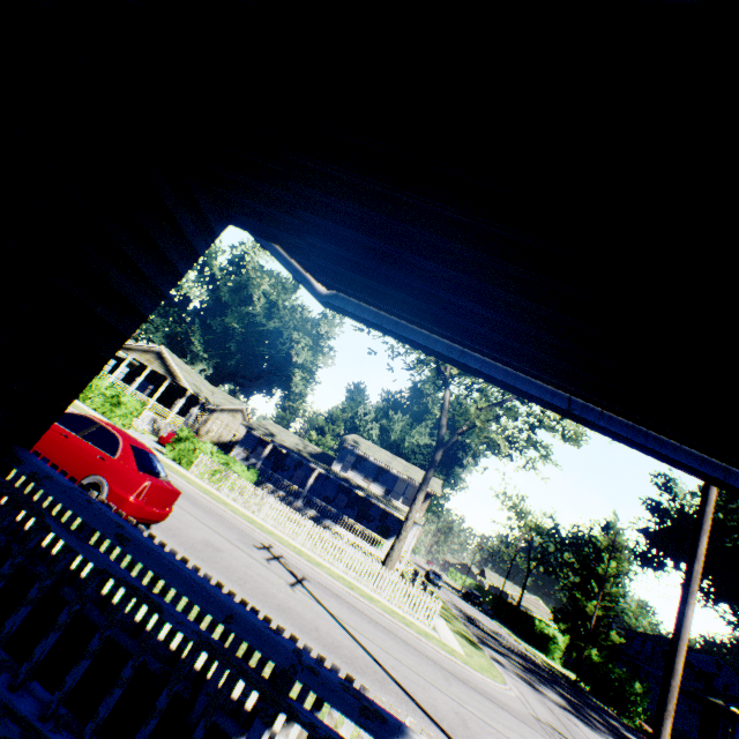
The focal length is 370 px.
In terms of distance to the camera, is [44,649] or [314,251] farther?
[314,251]

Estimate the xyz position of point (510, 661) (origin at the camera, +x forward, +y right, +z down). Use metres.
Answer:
(22.45, 8.60, 17.72)

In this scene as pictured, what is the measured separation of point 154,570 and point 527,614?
56.1 metres

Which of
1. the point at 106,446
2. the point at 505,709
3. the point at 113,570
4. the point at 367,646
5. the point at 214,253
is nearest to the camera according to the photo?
the point at 113,570

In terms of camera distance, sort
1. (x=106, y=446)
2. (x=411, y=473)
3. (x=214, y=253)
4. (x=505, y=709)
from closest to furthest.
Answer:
(x=106, y=446) < (x=505, y=709) < (x=411, y=473) < (x=214, y=253)

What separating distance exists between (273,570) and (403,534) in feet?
33.0

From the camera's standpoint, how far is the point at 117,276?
2732 mm

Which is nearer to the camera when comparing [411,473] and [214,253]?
[411,473]

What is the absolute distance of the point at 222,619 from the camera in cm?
212

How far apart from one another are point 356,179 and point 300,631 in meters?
9.68

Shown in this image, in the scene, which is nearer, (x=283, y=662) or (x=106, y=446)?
(x=283, y=662)

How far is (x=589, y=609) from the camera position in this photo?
41.9 meters

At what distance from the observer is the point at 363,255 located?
9.36 ft

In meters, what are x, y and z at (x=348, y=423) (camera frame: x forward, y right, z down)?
(58.97, -3.41, 8.57)

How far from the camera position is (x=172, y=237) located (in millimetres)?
3008

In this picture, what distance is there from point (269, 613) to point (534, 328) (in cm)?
902

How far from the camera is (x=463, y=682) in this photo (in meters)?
12.1

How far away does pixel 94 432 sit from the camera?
862cm

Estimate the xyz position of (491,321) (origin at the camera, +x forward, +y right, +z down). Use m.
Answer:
(2.74, 0.90, -0.36)

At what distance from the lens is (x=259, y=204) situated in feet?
9.78

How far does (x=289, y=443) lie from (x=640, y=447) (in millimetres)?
39143

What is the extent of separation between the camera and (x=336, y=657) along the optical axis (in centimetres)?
827

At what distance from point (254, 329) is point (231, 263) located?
13584mm
